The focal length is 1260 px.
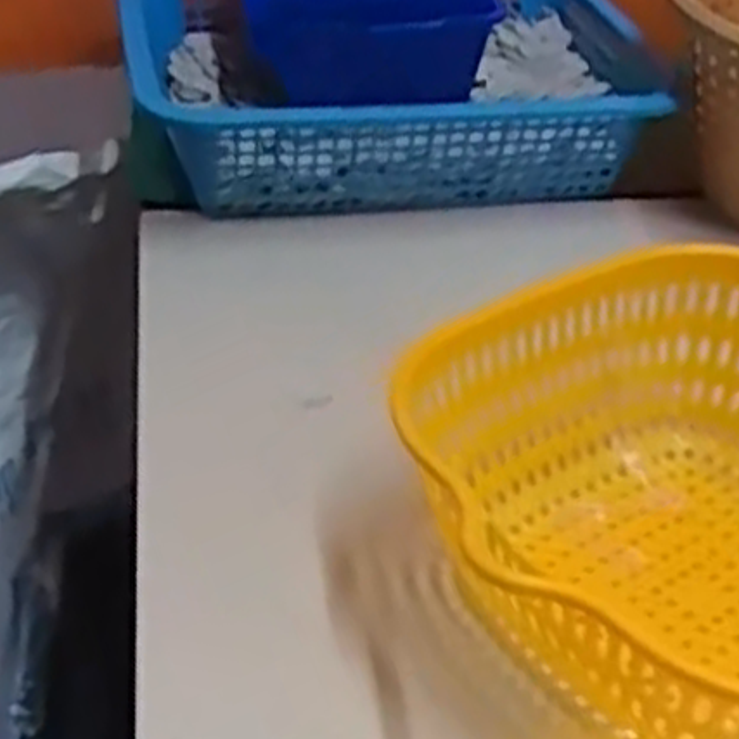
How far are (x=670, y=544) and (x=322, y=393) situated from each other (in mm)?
160

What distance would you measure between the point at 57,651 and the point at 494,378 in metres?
0.490

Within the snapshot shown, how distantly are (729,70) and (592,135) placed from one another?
7.5 cm

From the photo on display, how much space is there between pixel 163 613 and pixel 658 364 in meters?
0.220

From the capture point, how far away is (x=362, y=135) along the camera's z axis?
0.631 metres

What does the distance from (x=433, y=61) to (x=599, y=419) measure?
276mm

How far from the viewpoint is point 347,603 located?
0.440 meters

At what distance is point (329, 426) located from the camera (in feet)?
1.711

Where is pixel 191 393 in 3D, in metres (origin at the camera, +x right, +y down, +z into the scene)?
(-0.075, 0.010, 0.535)

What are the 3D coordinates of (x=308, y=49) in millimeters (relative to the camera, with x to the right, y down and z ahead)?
(-32, -171, 673)

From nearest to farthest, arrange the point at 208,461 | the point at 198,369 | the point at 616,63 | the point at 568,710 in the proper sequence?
the point at 568,710
the point at 208,461
the point at 198,369
the point at 616,63

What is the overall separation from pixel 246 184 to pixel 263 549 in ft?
0.802

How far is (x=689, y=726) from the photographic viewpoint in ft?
1.121

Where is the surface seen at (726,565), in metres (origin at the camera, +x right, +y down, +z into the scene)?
(0.132, 0.072, 0.462)

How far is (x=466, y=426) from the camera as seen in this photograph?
0.454 metres

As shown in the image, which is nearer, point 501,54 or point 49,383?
point 501,54

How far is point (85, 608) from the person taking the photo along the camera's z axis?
0.863 meters

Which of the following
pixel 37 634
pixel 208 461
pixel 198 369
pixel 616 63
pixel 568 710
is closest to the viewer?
pixel 568 710

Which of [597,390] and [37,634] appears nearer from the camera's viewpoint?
[597,390]

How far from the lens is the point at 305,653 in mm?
420

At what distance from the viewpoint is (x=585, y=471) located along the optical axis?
0.493m

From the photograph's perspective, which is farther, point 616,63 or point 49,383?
point 49,383

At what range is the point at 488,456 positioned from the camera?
46.8 centimetres
